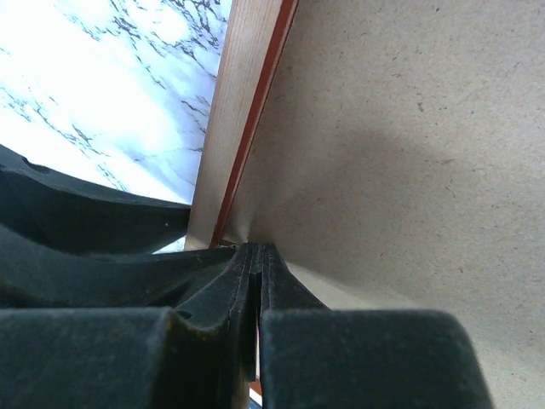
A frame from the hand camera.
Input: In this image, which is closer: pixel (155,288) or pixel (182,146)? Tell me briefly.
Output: Pixel (155,288) is the nearer one.
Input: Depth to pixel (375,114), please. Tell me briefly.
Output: I'd say 9.6 centimetres.
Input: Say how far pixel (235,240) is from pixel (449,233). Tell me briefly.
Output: Just about 9.3 centimetres.
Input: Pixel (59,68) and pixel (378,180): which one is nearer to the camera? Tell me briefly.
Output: That's pixel (378,180).
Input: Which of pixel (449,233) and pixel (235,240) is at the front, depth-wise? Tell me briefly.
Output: Pixel (449,233) is closer.
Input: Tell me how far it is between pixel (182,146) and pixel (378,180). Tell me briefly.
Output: They're about 9.8 centimetres apart.
